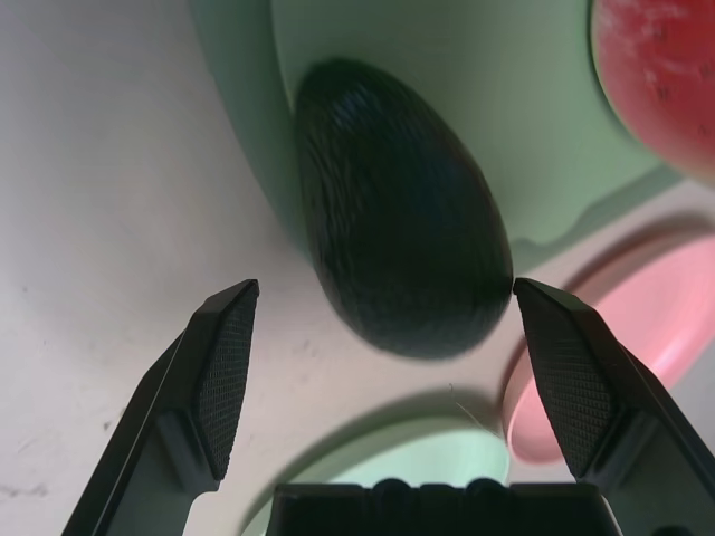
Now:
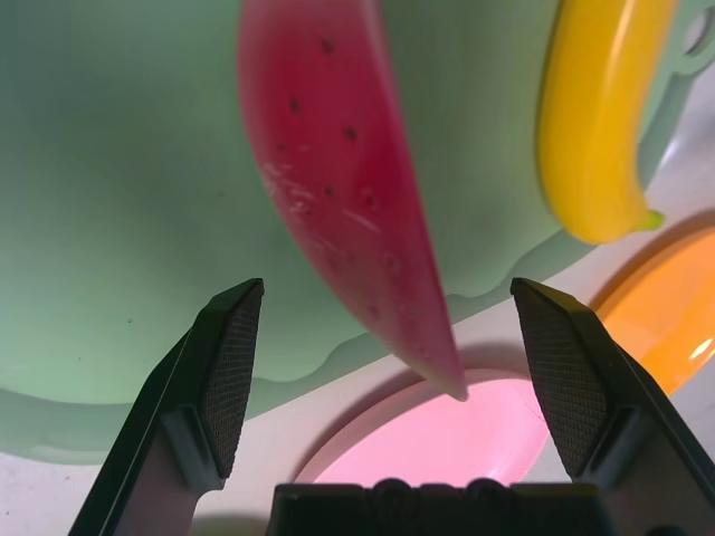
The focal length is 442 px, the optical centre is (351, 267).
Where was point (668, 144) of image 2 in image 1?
out of view
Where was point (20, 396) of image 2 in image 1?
hidden
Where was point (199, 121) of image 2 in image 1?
out of view
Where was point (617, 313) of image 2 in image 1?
out of view
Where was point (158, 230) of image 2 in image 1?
[481, 98]
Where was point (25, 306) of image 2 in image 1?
hidden
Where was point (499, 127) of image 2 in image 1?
out of view
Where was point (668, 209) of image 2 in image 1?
out of view
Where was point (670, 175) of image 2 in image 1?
out of view
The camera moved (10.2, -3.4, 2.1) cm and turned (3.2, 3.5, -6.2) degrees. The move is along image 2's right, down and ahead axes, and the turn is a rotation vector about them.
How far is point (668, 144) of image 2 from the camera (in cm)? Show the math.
Same point in image 1: out of view, so can't triangulate
Depth ≈ 20.5 cm
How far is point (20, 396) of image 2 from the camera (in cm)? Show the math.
Same point in image 1: hidden, so can't triangulate
Depth ≈ 15.0 cm
